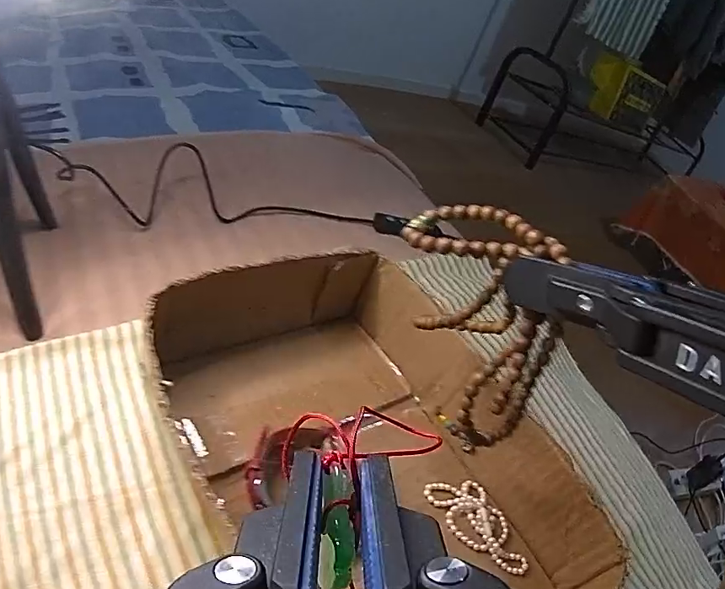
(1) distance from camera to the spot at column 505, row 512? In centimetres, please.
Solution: Approx. 29.3 cm
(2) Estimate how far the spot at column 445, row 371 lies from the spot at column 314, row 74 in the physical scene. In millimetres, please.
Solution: Approx. 1653 mm
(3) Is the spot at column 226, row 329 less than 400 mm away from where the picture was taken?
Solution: Yes
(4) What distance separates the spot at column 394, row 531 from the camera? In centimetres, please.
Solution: Approx. 8.8 cm
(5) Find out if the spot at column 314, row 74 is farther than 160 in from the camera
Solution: No
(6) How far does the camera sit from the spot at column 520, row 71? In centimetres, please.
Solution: Approx. 195.0 cm
